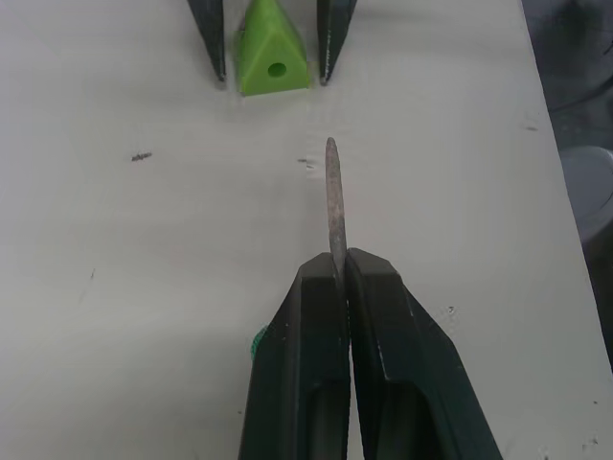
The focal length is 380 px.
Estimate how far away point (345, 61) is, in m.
0.166
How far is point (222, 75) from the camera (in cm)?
14.8
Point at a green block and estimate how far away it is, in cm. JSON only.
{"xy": [271, 62], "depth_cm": 14.3}
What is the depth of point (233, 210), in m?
0.130
